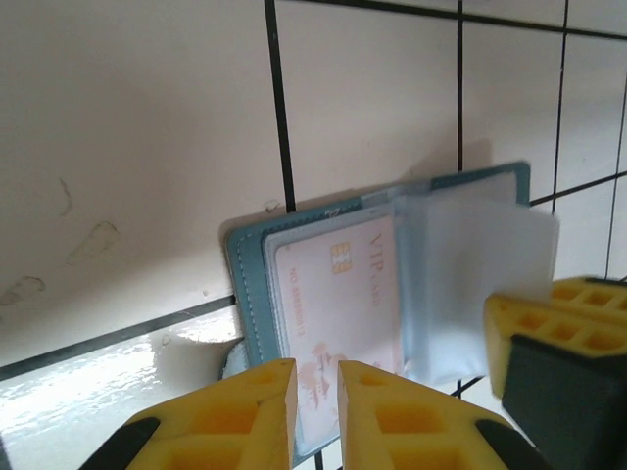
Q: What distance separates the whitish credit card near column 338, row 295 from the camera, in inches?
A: Estimated at 6.1 inches.
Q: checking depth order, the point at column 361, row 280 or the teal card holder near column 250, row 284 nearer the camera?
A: Pretty sure it's the teal card holder near column 250, row 284.
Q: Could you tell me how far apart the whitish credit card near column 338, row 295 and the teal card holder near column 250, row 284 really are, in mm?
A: ~38 millimetres
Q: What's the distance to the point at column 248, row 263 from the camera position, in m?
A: Estimated at 0.133 metres.
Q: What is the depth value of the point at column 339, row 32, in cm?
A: Looks like 14.3 centimetres.
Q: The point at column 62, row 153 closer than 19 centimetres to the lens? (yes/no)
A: Yes.
